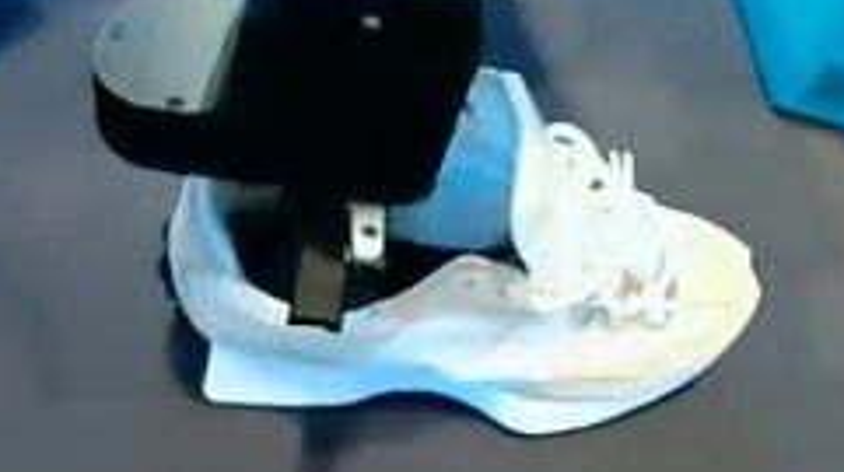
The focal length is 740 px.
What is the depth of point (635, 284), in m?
0.308
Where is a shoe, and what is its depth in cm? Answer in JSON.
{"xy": [625, 295], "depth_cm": 30.7}
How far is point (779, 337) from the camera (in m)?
0.397
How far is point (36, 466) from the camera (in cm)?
32.8
